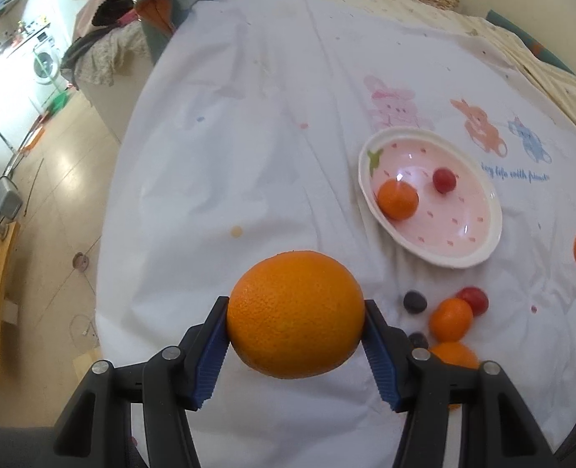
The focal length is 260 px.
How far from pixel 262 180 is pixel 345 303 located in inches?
7.21

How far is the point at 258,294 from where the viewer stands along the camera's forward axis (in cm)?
9.1

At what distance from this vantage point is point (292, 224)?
0.233m

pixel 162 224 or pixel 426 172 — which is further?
pixel 426 172

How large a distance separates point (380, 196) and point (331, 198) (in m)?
0.051

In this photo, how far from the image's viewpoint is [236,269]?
21.0cm

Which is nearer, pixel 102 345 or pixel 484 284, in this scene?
pixel 102 345

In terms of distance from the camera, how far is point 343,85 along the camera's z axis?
1.144 ft

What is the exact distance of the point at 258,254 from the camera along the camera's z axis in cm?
21.7

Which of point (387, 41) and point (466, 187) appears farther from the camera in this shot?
point (387, 41)

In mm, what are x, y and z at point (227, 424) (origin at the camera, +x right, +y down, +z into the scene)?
(-46, 141, 148)

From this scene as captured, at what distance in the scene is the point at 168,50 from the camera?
0.280 m

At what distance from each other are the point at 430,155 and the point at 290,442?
1.196 feet

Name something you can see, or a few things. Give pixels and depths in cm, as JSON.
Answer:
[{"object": "big orange", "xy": [296, 315], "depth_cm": 8.6}, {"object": "white cloth", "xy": [219, 138], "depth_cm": 27.8}]

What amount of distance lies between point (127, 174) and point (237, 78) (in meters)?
0.215

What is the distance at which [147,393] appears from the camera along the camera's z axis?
53 millimetres

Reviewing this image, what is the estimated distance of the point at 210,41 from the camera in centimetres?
31.4

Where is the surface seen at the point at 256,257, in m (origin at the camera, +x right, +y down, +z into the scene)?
(-0.027, 0.020, 0.216)
